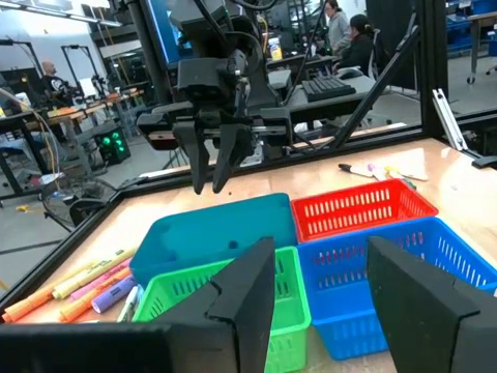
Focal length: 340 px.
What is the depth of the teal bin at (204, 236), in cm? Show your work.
Real span ≈ 20.3 cm
Edge pixels: (133, 258), (292, 213)
Span in the image = √((292 - 133)² + (258 - 213)²) = 165 px
Distance = focal length · real span / span in the image = 340 · 20.3 / 165 = 41.8 cm
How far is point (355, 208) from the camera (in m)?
0.456
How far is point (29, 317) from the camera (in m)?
0.411
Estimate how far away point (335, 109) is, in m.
1.057
